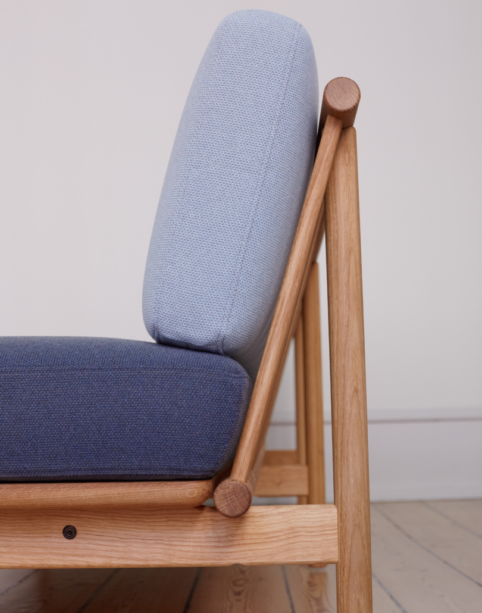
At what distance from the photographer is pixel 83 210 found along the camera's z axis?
6.72 ft

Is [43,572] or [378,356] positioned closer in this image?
[43,572]

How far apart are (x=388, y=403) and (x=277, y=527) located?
1537 millimetres

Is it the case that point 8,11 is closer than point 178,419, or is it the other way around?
point 178,419

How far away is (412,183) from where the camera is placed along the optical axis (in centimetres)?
207

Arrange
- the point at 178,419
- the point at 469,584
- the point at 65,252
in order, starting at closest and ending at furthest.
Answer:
the point at 178,419 < the point at 469,584 < the point at 65,252

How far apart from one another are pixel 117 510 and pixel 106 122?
1.81 metres

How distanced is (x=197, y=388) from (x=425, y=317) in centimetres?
168

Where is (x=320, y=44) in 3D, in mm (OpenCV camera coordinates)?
(318, -1051, 2088)

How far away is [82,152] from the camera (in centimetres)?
206

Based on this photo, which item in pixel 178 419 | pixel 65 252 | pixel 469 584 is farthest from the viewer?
pixel 65 252

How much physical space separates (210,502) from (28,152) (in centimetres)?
154

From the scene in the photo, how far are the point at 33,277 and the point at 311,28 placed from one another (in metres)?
1.48

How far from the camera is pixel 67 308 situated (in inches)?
79.8

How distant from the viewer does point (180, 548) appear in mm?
588

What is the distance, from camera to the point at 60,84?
208 centimetres

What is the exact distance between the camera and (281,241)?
618 mm

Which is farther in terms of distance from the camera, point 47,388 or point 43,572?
point 43,572

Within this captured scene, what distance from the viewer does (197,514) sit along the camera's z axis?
1.94 ft

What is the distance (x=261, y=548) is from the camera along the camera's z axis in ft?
1.94

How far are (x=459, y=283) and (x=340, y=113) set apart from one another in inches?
63.3

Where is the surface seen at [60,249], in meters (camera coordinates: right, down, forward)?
(-0.71, -0.22, 2.04)

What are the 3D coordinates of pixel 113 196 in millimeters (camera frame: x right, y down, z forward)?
(-501, -435, 2053)
